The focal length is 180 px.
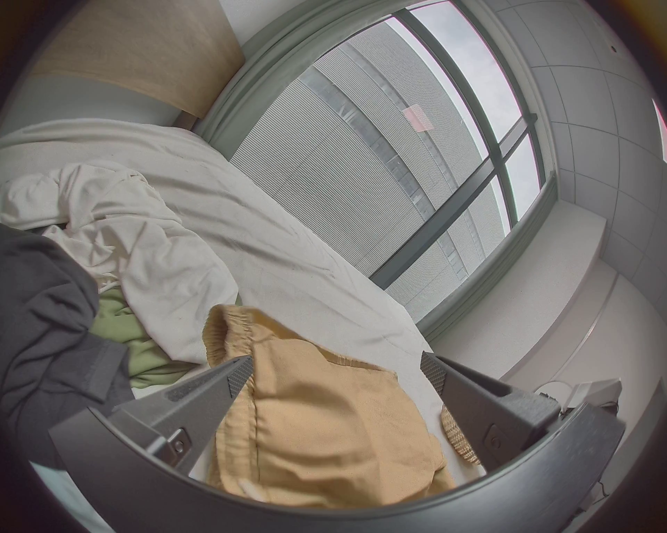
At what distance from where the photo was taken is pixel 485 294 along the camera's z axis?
5.131ft

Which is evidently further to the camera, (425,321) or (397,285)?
(425,321)

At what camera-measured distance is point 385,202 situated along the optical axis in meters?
1.196

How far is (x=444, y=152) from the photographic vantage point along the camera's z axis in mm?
1087

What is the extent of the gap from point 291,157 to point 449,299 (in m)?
1.786

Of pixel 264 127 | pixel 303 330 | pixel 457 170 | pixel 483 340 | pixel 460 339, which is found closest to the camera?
pixel 303 330

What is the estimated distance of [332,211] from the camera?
114.7 cm

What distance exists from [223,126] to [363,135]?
803mm

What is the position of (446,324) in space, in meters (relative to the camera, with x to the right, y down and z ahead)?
(1.176, 0.594, 1.617)

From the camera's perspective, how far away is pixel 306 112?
32.73 inches

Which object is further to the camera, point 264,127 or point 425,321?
point 425,321

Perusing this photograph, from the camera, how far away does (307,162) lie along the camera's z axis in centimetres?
97.1

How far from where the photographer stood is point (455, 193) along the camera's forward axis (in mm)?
1254

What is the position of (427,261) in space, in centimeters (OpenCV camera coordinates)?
(78.5, -4.1, 139.5)

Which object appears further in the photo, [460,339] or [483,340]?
[460,339]

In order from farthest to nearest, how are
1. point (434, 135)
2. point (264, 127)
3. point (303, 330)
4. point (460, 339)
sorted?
1. point (460, 339)
2. point (434, 135)
3. point (264, 127)
4. point (303, 330)

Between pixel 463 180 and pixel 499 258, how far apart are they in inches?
34.21

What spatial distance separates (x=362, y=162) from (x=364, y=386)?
3.812 feet

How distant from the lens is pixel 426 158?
109.5cm

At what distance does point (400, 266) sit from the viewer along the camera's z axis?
1.351 m

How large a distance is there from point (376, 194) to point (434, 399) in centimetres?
116.6

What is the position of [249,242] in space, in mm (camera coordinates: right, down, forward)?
(-188, -55, 383)

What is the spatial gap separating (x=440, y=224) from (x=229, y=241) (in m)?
1.422
